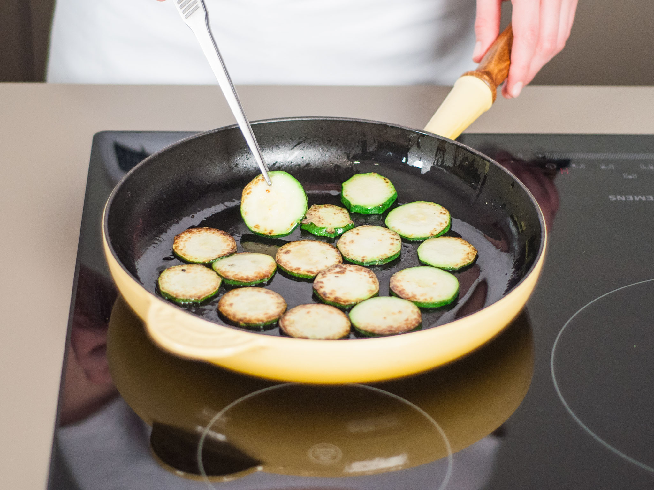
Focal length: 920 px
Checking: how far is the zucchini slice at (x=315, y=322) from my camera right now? 54.9 centimeters
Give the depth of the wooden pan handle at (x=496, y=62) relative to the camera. 74.0 centimeters
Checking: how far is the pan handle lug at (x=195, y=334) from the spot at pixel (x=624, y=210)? 37.5 centimeters
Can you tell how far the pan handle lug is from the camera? 47.0 centimeters
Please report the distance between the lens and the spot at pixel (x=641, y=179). 73.2 centimeters
